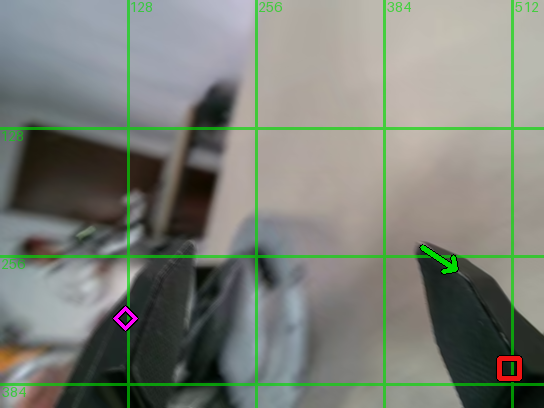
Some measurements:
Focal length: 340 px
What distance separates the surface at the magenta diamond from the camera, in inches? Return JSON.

{"answer_in": 2.7}

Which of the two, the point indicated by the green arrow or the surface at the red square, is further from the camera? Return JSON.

{"answer": "point indicated by the green arrow"}

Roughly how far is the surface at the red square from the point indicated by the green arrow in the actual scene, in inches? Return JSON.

{"answer_in": 1.0}

